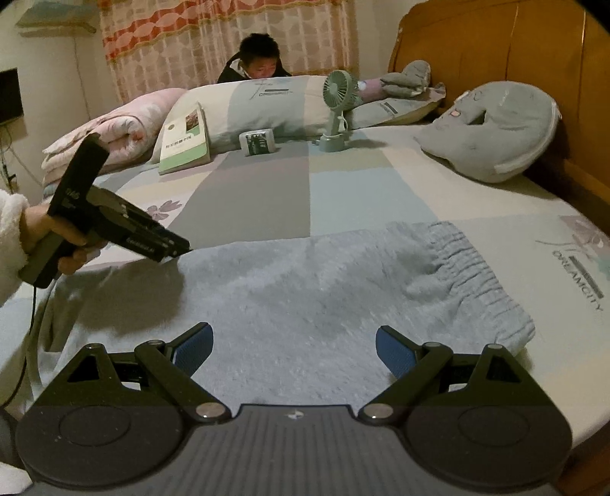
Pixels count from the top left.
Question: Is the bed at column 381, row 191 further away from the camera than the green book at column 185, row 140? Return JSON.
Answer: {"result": false}

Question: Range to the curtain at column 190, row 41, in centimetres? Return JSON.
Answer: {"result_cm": 181.0}

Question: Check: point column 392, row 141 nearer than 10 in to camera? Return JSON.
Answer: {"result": false}

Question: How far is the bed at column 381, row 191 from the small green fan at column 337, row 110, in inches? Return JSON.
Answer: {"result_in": 11.9}

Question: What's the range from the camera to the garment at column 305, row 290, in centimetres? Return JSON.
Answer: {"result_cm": 26.1}

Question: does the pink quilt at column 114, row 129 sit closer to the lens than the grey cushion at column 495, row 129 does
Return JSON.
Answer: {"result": false}

